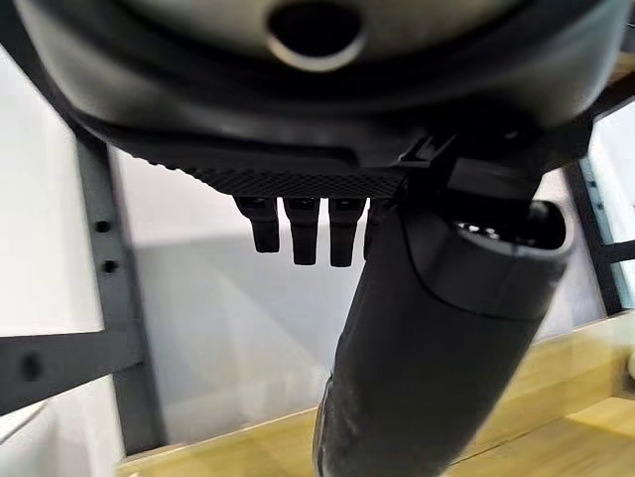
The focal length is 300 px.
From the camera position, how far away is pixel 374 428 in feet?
0.24

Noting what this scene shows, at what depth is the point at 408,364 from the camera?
62 mm

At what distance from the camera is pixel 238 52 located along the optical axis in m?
0.05

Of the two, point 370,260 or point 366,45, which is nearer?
point 366,45

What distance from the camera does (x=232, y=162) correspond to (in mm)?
69

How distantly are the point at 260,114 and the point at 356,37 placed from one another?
0.068 feet

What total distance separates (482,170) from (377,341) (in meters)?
0.04

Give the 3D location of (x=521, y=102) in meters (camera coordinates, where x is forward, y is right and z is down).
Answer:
(0.050, 0.031, -0.024)

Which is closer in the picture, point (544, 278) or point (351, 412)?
point (544, 278)

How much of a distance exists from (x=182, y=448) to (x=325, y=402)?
0.16m

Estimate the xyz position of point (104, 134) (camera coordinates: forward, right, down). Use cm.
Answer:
(6.0, -4.6, -2.3)

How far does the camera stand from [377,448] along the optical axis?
7.5 cm

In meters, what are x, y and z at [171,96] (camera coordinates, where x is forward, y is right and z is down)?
(0.052, -0.028, -0.027)

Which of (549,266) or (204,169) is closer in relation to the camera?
(549,266)

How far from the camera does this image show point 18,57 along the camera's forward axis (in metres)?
0.18

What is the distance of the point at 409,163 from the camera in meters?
0.06

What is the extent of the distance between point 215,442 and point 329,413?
0.16 m

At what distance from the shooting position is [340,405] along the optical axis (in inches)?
3.11

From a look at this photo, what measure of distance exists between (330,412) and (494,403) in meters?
0.04

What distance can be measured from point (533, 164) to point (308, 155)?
42mm

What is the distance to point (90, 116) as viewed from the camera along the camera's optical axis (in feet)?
0.19
